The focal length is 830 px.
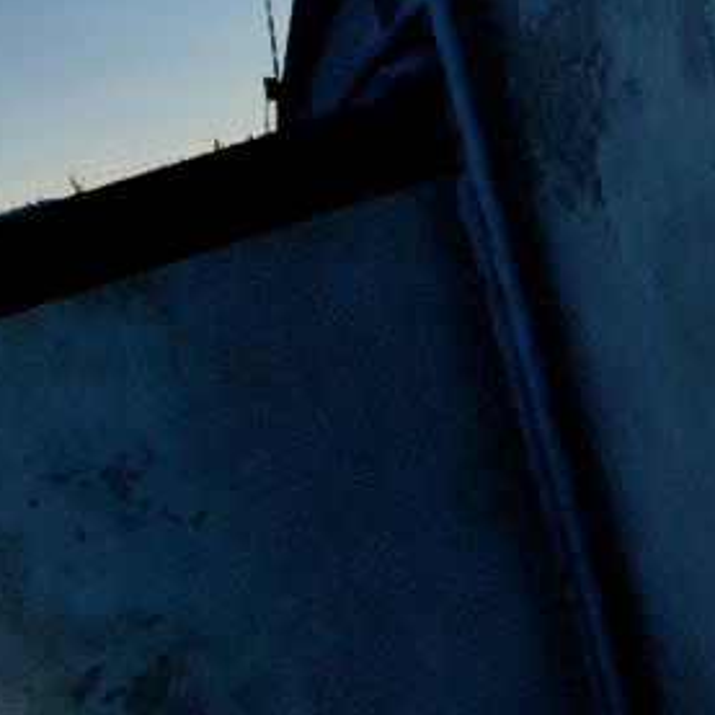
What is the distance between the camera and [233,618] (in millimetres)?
2816

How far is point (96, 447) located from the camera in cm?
267

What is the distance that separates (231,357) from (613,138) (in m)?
1.54

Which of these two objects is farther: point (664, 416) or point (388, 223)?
point (388, 223)

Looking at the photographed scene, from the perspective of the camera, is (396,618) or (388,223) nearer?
(388,223)

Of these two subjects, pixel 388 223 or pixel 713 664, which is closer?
pixel 713 664

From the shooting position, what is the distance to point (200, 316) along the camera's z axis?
263cm

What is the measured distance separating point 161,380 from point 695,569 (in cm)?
170

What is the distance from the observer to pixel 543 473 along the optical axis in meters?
2.24

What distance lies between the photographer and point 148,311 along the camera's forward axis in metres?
2.61

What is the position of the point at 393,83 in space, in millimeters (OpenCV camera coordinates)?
(112, -789, 2500)

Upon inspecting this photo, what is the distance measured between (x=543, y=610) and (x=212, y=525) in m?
1.24

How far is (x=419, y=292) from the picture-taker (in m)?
2.69

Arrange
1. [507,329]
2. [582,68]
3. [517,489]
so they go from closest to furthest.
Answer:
1. [582,68]
2. [507,329]
3. [517,489]

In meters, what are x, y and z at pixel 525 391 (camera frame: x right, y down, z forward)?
(0.45, 0.10, 2.19)

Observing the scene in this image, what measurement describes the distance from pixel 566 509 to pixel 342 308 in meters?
1.00

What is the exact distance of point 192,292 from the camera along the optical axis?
8.58 feet

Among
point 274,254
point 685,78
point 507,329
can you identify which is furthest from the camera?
point 274,254

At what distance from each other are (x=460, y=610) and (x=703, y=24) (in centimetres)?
228

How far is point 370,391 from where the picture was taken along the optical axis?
273 centimetres

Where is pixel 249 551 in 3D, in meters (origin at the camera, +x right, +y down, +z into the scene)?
(-0.36, 0.67, 2.78)

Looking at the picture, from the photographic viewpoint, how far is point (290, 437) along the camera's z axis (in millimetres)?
2728

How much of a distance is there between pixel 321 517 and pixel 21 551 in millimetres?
977
